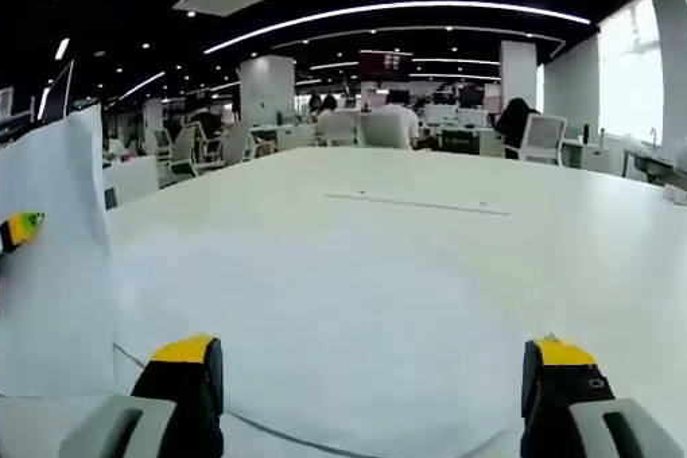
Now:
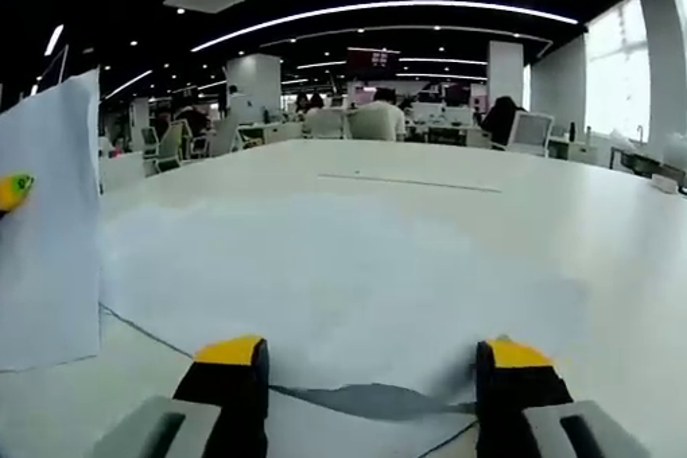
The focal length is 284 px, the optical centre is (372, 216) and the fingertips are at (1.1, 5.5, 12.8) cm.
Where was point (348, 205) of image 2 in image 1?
[352, 233]
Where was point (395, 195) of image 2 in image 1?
[400, 221]
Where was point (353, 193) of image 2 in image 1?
[360, 215]
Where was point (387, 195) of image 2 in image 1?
[392, 221]
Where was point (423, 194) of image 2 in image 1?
[429, 219]
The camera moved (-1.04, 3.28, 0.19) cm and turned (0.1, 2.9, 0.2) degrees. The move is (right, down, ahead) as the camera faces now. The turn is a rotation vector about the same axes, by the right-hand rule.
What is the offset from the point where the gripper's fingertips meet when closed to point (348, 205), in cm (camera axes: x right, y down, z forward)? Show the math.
Match in image 1: (352, 233)
Lens distortion: small
With the camera's turn undone = (352, 233) rotated by (-0.1, -2.9, -0.2) degrees = (338, 234)
Parallax in y = 234 − 205 = 29 px
Pixels from centre = 234 − 216 = 18 px
Depth = (focal length × move down − pixels from centre × move ahead) ÷ parallax = (284 × 3.28 − 18 × 0.19) ÷ 29 = (931.52 − 3.42) ÷ 29 = 928.1 ÷ 29 = 32.0 cm
Right of the camera = (x − centre x) × depth ÷ focal length = (348 − 372) × 32.0 ÷ 284 = -2.7 cm
Down from the camera = (y − centre y) × depth ÷ focal length = (205 − 216) × 32.0 ÷ 284 = -1.2 cm
From the fingertips = (right, down, depth) − fingertips = (-2.7, -1.2, 32.0) − (1.1, 5.5, 12.8) = (-3.8, -6.7, 19.2) cm
Would the fingertips close on that exact spot? no
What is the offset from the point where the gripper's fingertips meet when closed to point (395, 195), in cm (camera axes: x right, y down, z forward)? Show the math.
Match in image 1: (400, 221)
Lens distortion: small
With the camera's turn undone = (400, 221) rotated by (-0.1, -2.9, -0.2) degrees = (386, 221)
Parallax in y = 221 − 195 = 26 px
Pixels from centre = 221 − 216 = 5 px
Depth = (focal length × move down − pixels from centre × move ahead) ÷ parallax = (284 × 3.28 − 5 × 0.19) ÷ 26 = (931.52 − 0.95) ÷ 26 = 930.57 ÷ 26 = 35.8 cm
Right of the camera = (x − centre x) × depth ÷ focal length = (395 − 372) × 35.8 ÷ 284 = 2.9 cm
Down from the camera = (y − centre y) × depth ÷ focal length = (195 − 216) × 35.8 ÷ 284 = -2.6 cm
From the fingertips = (right, down, depth) − fingertips = (2.9, -2.6, 35.8) − (1.1, 5.5, 12.8) = (1.8, -8.1, 23.0) cm
Would the fingertips close on that exact spot? no
